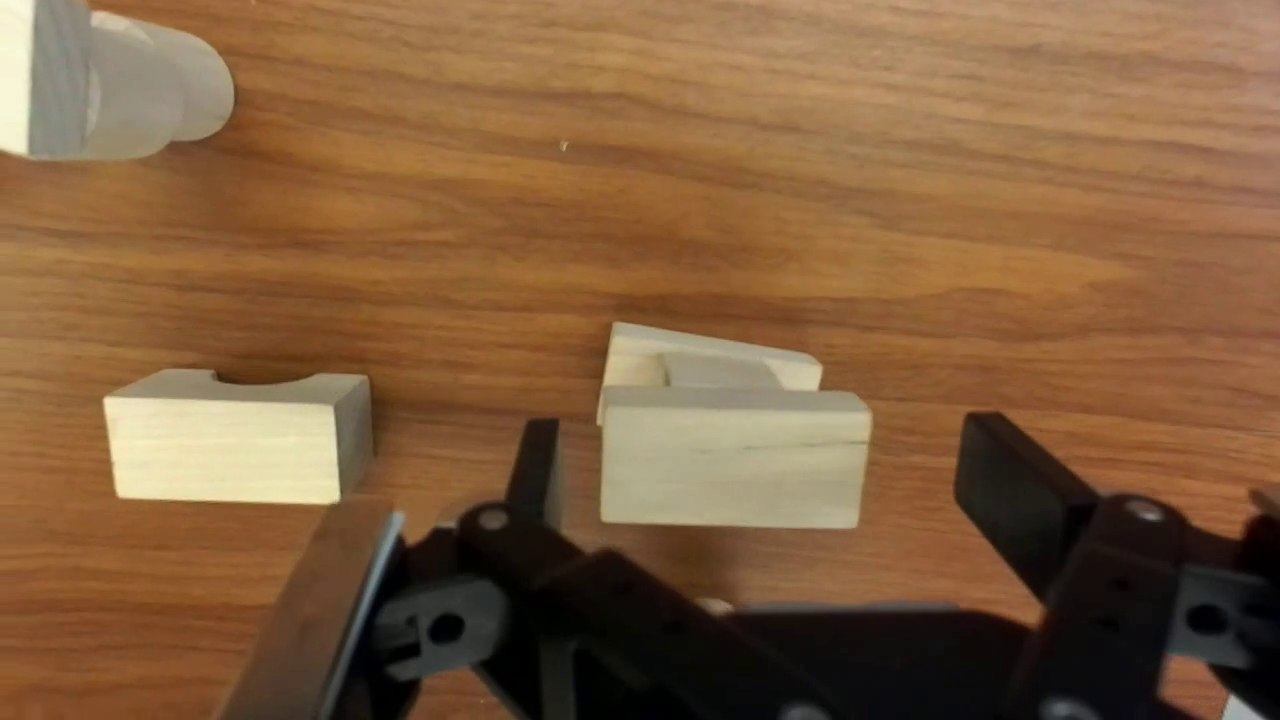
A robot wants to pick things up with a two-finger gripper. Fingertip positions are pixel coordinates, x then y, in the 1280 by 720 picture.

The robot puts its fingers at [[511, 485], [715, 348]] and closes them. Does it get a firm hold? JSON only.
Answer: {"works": false, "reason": "slips"}

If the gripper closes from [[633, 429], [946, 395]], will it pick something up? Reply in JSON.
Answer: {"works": false, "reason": "finger_hits_object"}

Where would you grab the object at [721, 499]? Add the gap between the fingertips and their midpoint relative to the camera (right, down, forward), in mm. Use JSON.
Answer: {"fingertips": [[577, 490], [871, 344]], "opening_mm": 85, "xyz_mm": [21, 15, 191]}

